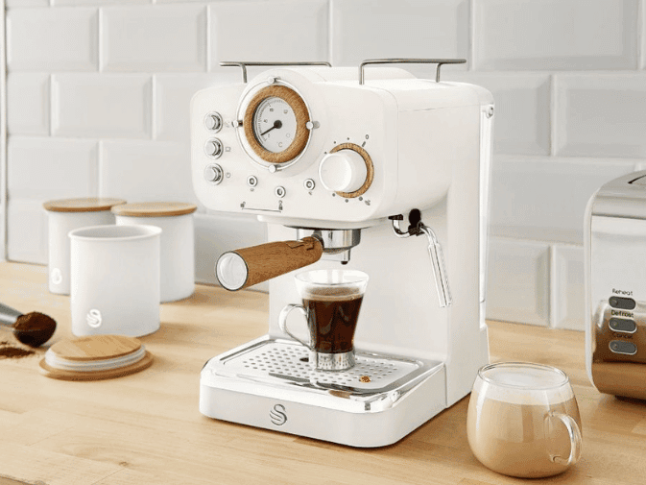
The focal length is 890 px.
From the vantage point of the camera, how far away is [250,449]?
83cm

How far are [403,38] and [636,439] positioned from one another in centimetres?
68

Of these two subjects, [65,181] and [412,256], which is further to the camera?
[65,181]

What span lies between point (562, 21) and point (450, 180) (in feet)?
1.31

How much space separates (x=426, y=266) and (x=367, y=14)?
1.73ft

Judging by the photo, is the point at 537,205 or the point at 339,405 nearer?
the point at 339,405

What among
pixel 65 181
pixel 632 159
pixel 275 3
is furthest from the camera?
pixel 65 181

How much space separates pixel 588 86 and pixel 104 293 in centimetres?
70

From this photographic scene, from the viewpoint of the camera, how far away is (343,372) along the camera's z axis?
2.97ft

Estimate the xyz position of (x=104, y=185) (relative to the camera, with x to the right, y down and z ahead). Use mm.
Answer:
(-394, -102, 1605)

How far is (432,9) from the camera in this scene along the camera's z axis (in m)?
1.27

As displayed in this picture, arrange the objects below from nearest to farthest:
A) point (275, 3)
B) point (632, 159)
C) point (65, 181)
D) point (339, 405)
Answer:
point (339, 405)
point (632, 159)
point (275, 3)
point (65, 181)

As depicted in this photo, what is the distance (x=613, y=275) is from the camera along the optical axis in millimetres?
894

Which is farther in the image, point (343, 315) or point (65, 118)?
point (65, 118)

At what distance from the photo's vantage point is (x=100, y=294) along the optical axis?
3.83 ft

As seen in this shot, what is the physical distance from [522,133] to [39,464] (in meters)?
0.78

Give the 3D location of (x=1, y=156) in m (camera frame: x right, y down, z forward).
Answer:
(-0.62, -0.17, 1.71)

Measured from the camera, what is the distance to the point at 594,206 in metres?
0.90

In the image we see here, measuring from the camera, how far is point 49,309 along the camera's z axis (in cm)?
133

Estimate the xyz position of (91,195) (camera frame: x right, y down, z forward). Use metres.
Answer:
(-0.42, -0.09, 1.62)

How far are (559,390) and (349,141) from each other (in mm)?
283

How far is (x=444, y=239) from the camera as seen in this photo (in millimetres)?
930

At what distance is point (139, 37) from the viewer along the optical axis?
60.4 inches
